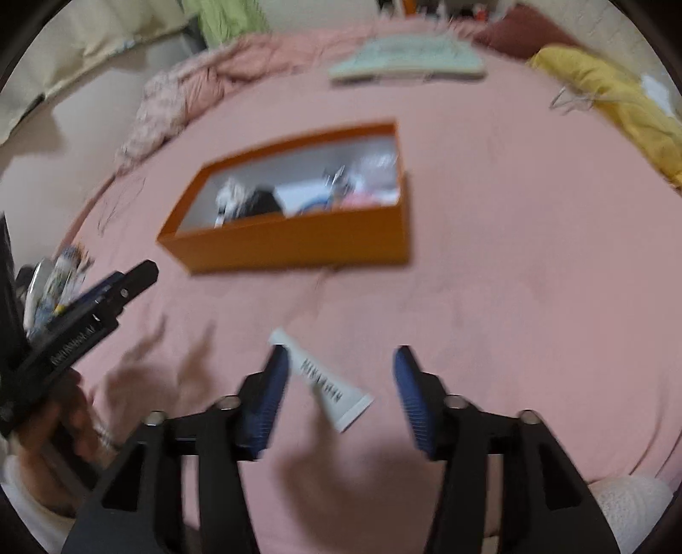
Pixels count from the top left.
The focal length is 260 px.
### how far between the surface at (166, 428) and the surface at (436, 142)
13.6 inches

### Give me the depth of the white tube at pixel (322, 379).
6.5 inches

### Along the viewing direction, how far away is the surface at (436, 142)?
10.6 inches

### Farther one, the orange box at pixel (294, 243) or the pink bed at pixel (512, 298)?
The orange box

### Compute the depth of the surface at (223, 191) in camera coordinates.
11.7 inches

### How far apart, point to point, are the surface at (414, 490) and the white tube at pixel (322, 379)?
3.7 inches

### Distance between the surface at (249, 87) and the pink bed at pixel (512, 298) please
47.1 inches

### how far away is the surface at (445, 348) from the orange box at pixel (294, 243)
5.2 inches

